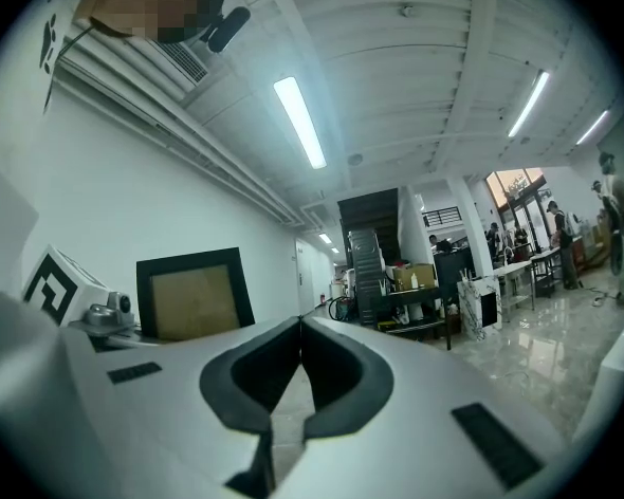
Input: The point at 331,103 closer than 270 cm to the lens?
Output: yes
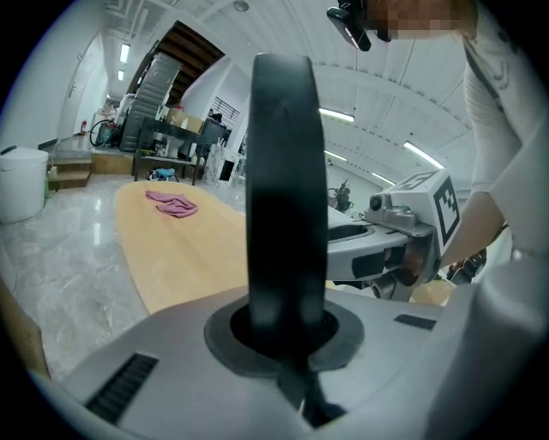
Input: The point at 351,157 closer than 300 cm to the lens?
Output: no
